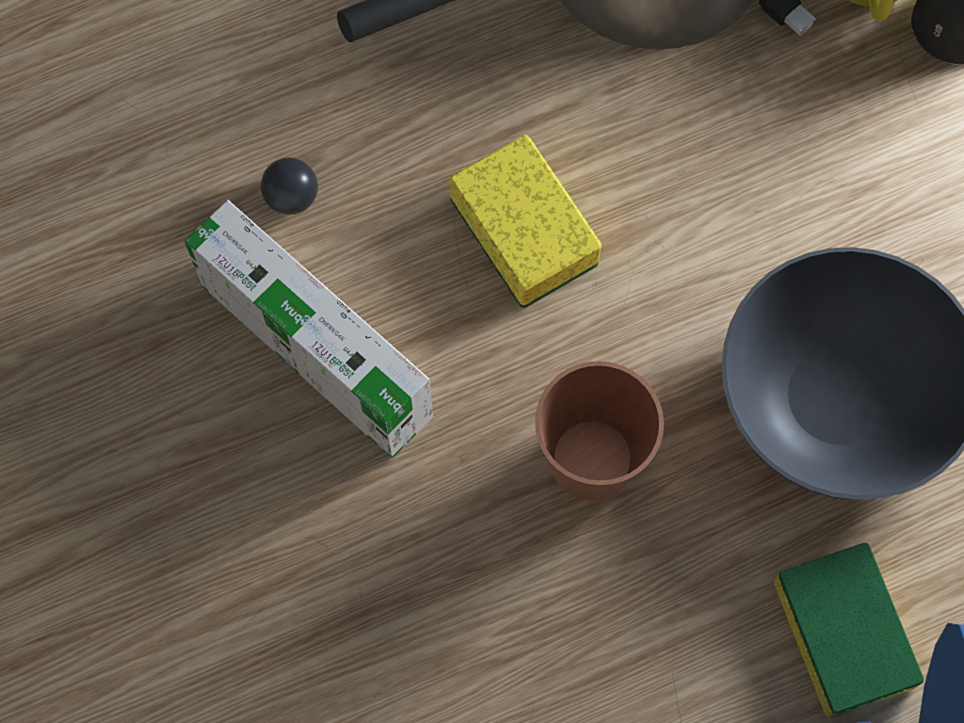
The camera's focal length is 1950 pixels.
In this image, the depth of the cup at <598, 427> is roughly one hundred thirty-one centimetres.
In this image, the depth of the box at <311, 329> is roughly one hundred twenty-four centimetres.
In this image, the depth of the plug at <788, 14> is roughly one hundred forty centimetres.
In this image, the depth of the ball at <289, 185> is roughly one hundred thirty-three centimetres.
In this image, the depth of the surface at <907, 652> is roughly one hundred twenty-four centimetres.
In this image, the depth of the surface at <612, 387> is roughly one hundred twenty-six centimetres.
